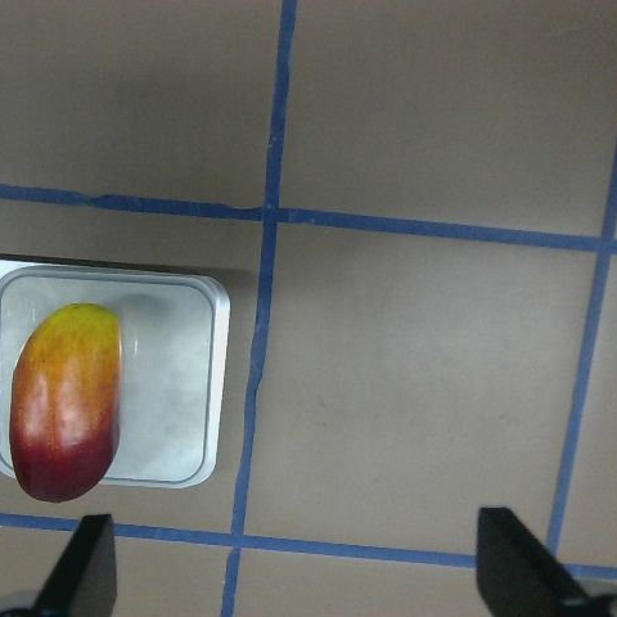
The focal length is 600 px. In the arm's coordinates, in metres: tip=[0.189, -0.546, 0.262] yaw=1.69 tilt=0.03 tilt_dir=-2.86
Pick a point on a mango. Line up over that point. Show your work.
Mango: at (66, 373)
Going straight down, the gripper lands at: (267, 359)
Gap right in the image ≈ -0.114 m
Gap up in the image ≈ 0.011 m (measured in the arm's xy plane; from this camera angle, the point appears below the landing spot)
Image right, in the arm's axes = (cos(yaw), sin(yaw)) = (cos(1.69), sin(1.69)) = (-0.119, 0.993)
Image up, in the arm's axes = (-sin(yaw), cos(yaw)) = (-0.993, -0.119)
Move = gap right × image right + gap up × image up = -0.114 × (-0.119, 0.993) + 0.011 × (-0.993, -0.119) = (0.003, -0.115) m
New position = tip + move = (0.189, -0.546) + (0.003, -0.115) = (0.192, -0.661) m
Length of the move = √(0.003² + (-0.115)²) = 0.115 m
Already lined up (within 0.02 m)? 0.115 ≥ 0.02, so no
